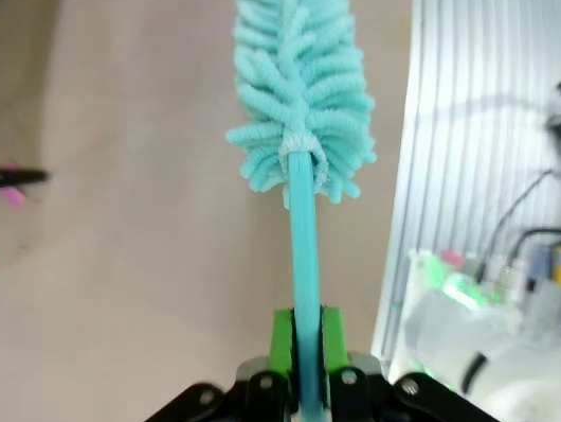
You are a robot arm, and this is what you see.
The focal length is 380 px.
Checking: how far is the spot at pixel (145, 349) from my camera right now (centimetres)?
41.3 cm

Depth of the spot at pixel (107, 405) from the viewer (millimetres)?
419 mm

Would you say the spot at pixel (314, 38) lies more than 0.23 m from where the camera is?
no

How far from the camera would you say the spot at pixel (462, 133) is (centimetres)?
55.4 cm

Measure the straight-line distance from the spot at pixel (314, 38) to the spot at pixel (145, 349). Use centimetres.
39.5 cm

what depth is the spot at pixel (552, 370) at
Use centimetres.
29.6 cm

